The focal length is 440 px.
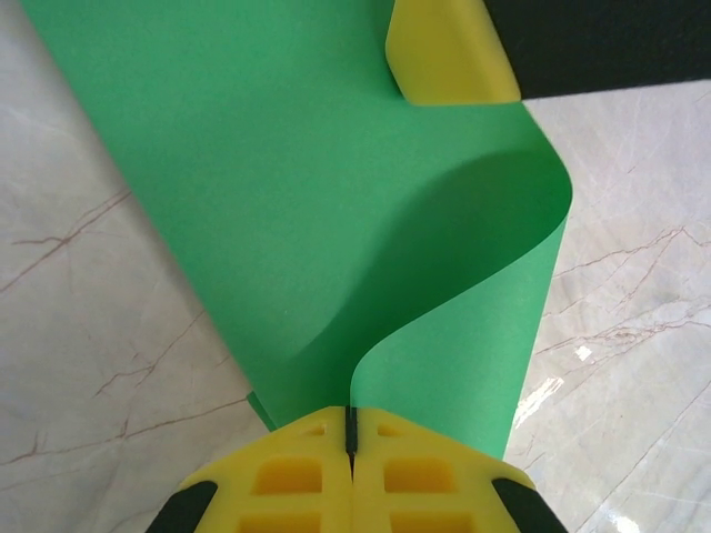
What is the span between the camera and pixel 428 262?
0.113 meters

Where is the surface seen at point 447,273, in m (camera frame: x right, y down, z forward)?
(0.026, 0.002, 0.115)

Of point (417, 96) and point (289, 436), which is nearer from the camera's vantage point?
point (289, 436)

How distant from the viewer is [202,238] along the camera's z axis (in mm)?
90

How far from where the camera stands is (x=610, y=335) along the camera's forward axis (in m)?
0.150

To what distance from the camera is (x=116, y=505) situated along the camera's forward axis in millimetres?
87

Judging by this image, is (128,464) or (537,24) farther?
(128,464)

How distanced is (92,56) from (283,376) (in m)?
0.074

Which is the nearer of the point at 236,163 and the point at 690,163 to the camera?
the point at 236,163

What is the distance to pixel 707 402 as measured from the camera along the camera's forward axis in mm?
181

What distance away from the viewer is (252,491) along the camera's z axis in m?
0.063

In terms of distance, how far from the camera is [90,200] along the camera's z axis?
3.19 inches

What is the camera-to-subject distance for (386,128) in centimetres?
10.6

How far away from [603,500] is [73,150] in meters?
0.194

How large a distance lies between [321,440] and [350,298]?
38 mm

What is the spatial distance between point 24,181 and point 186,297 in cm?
3.5

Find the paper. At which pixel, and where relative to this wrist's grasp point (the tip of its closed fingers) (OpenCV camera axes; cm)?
(312, 200), offset (-0.9, -5.1, 0.7)

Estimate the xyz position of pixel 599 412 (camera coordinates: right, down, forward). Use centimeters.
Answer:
(8.7, 5.1, 15.1)
